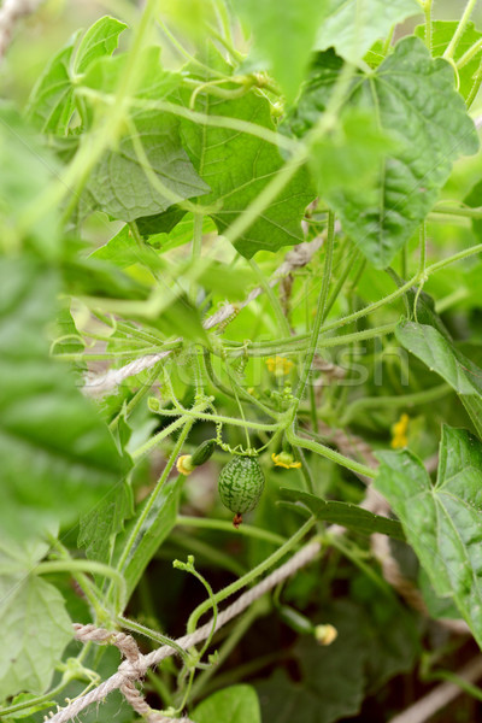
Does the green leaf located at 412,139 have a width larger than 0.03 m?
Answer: Yes
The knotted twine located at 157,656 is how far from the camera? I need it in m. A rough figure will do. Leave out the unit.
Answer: 0.35
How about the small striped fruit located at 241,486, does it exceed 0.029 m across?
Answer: No
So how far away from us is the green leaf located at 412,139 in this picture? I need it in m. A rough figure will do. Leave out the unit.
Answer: 0.31
